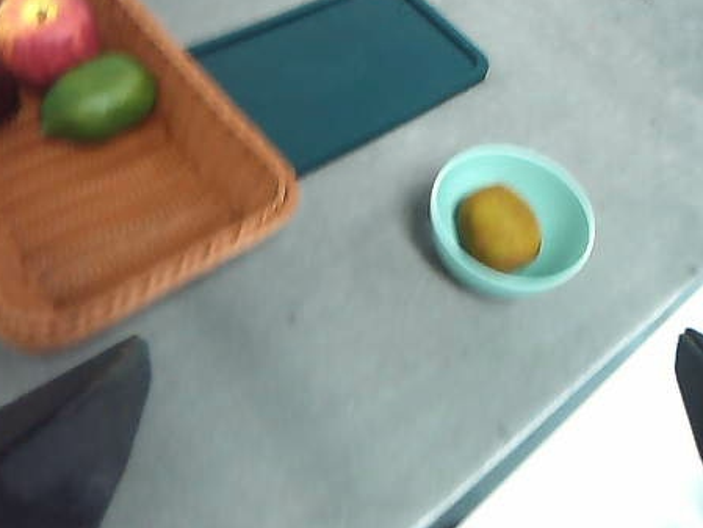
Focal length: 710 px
1. Relative to the hand, does the bowl at pixel (562, 204) fall on the left or right?
Right
2. What lateral correction lines the TCP up with the green fruit at pixel (107, 94)?
Left 21.7 cm
3. Along the tool's pointing axis, how far past the tip is the green fruit at pixel (107, 94)?
38.4 cm
4. Fingertips to the wicker basket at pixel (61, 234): how far?
43.2 cm
5. depth from camera for the bowl at pixel (562, 204)
53.9 cm
